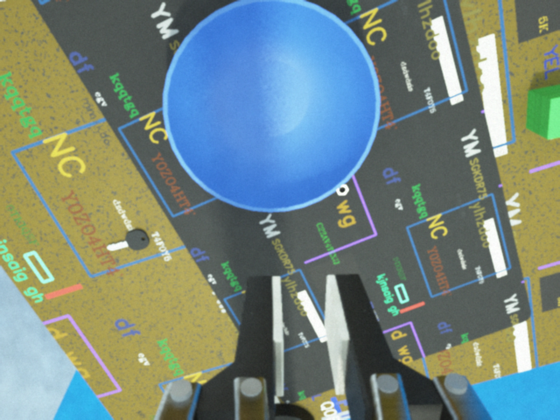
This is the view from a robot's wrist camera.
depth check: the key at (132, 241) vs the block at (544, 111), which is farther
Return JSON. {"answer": "key"}
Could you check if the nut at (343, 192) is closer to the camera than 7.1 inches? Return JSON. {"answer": false}
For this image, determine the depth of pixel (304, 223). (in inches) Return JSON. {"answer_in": 16.9}
